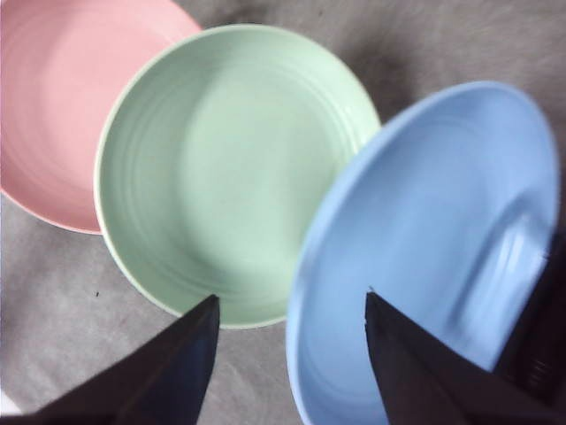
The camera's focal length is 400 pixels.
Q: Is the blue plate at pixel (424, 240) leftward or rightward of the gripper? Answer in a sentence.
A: With the gripper as reference, the blue plate at pixel (424, 240) sits to the right.
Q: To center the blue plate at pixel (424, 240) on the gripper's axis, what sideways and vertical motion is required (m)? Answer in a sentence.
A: The sideways and vertical offset from the gripper's axis to the blue plate at pixel (424, 240) is 0.072 m right and 0.020 m down.
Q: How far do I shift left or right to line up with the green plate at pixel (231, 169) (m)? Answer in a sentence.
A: In the left-right direction, the green plate at pixel (231, 169) is displaced from the claw by 0.041 m left.
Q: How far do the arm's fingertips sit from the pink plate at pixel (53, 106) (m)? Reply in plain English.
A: Straight-line range from the fingertips to the pink plate at pixel (53, 106): 0.290 m.
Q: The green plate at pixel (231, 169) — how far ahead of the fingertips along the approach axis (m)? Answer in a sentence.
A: Projected onto the approach axis, the distance from the fingertips to the green plate at pixel (231, 169) comes to 0.161 m.
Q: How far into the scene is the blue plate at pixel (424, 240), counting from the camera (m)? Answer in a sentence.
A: The range from the camera to the blue plate at pixel (424, 240) is 0.215 m.
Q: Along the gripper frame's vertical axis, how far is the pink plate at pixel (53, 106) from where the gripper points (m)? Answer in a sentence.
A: For the arm to point straight at the pink plate at pixel (53, 106), its up/down shift in the gripper frame is 0.035 m up.
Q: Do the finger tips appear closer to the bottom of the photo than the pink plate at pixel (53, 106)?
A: Yes.
